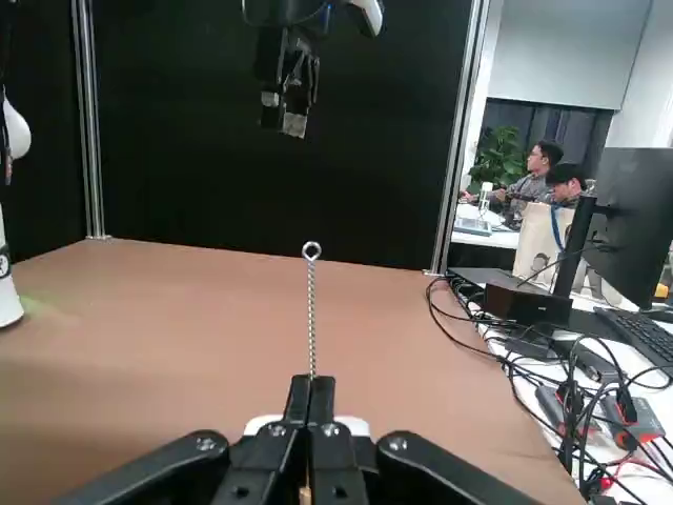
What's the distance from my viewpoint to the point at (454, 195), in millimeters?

Close to 1262 mm.

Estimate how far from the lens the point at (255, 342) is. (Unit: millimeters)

Around 781 mm.

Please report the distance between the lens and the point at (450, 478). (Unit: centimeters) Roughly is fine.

Roughly 9 cm from the viewpoint.

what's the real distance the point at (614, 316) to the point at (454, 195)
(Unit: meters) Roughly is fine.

0.54 m or so.

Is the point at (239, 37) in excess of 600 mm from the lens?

yes

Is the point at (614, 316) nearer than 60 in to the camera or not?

yes

